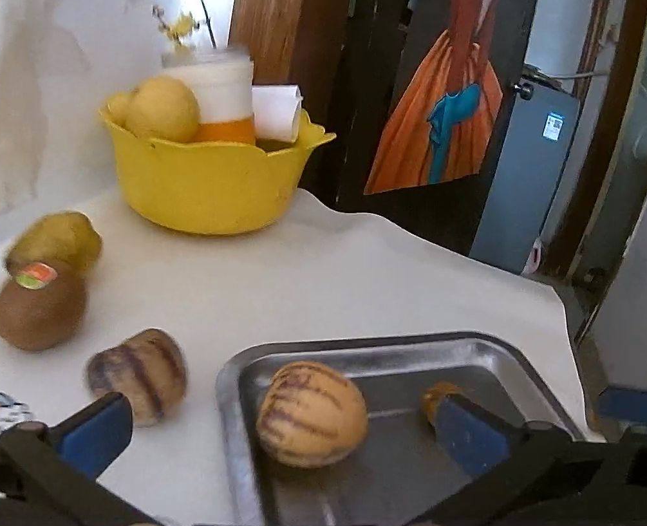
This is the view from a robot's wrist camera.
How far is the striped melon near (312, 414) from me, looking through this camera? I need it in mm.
202 mm.
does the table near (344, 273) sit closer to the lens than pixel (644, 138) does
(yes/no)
Yes.
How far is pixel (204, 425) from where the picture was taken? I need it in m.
Somewhere near 0.232 m.
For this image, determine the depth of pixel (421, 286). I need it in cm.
41.9 cm or so.
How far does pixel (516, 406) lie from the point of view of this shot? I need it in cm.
It's 27.9 cm away.
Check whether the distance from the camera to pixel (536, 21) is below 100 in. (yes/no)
Yes.
